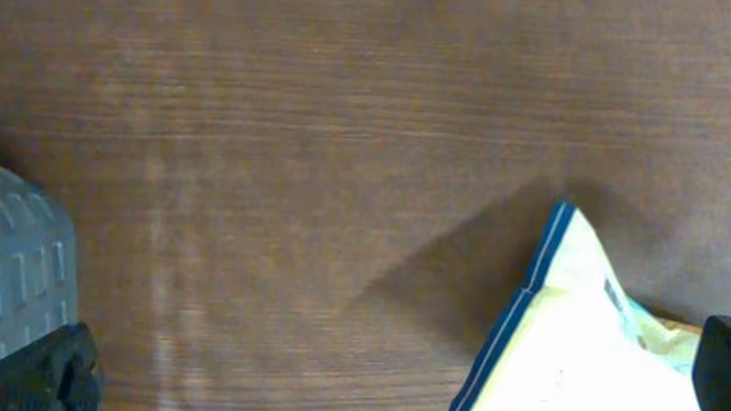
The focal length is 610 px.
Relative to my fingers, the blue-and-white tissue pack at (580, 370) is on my right.
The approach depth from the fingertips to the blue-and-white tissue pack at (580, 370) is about 175mm.
